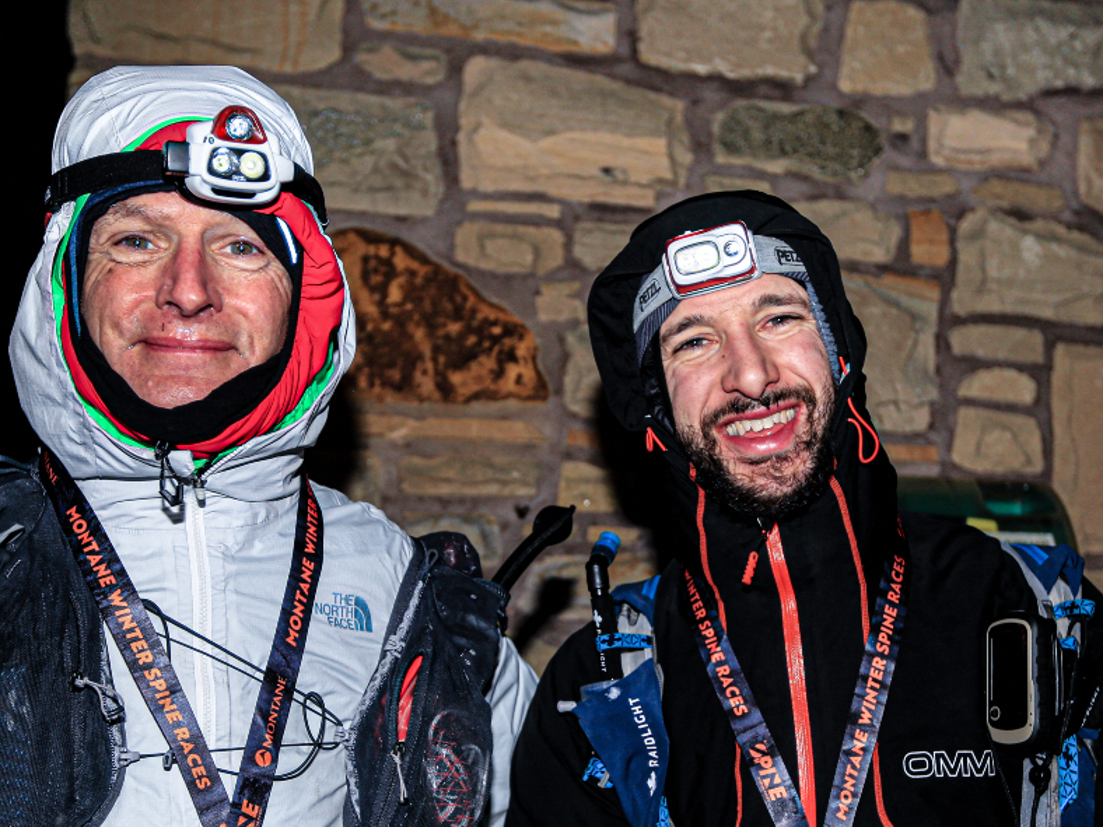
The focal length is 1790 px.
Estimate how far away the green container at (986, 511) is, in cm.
142.0
